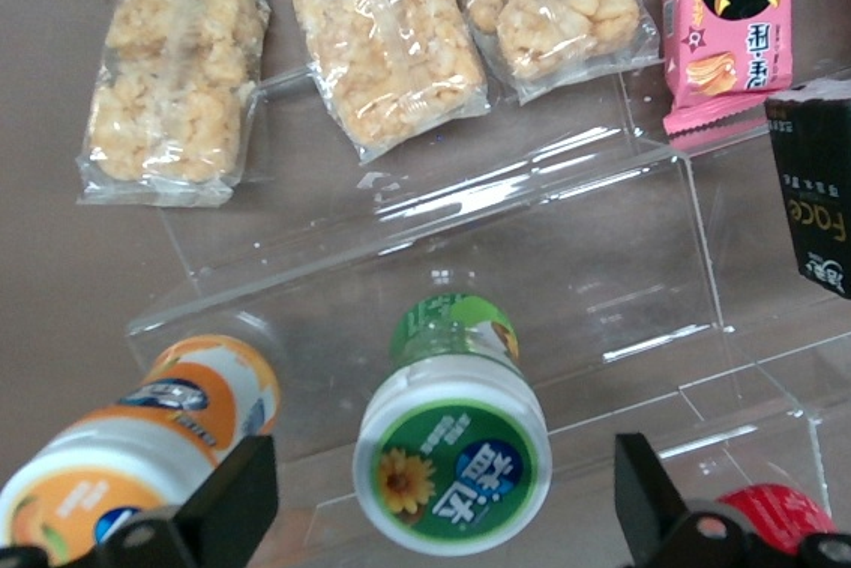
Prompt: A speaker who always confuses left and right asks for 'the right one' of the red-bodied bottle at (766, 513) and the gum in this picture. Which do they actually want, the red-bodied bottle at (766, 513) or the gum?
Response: the gum

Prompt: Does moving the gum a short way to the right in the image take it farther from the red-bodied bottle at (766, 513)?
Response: no

